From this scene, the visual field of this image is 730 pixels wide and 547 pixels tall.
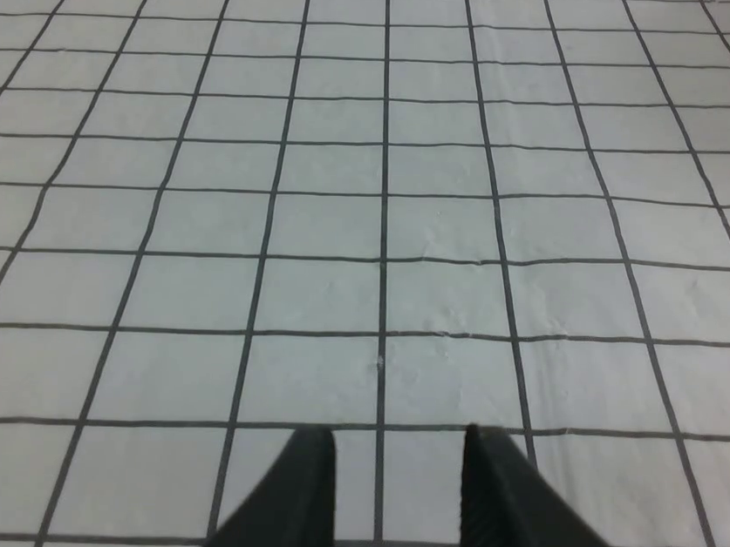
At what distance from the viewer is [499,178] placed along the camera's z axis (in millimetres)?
341

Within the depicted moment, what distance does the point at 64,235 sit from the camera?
309 millimetres

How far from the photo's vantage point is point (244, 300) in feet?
0.938

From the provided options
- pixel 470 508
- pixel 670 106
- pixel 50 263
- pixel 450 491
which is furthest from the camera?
pixel 670 106

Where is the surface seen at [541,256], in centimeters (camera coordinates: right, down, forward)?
(6.9, -0.7, 30.6)

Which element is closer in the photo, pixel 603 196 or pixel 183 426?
pixel 183 426

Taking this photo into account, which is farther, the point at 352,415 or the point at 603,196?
the point at 603,196

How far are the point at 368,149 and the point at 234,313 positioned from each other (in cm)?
11.2

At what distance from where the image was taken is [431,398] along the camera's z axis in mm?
257

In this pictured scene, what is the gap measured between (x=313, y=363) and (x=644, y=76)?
0.249 m

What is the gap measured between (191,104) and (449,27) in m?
0.154

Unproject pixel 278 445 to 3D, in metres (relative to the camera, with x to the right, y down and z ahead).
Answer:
(-0.027, 0.053, 0.243)

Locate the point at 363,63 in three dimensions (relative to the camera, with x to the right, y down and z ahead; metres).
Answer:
(-0.001, -0.109, 0.408)

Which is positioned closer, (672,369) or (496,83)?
(672,369)

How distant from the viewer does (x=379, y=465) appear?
239 mm

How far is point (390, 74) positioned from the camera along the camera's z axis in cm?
40.1

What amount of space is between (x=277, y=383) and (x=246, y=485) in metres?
0.038

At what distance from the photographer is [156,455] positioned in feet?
0.787

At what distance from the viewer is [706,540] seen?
224mm

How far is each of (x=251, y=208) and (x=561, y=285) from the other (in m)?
0.127

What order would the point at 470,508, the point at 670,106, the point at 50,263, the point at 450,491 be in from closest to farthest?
the point at 470,508
the point at 450,491
the point at 50,263
the point at 670,106

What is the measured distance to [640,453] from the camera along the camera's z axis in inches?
9.61

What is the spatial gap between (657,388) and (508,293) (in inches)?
2.42
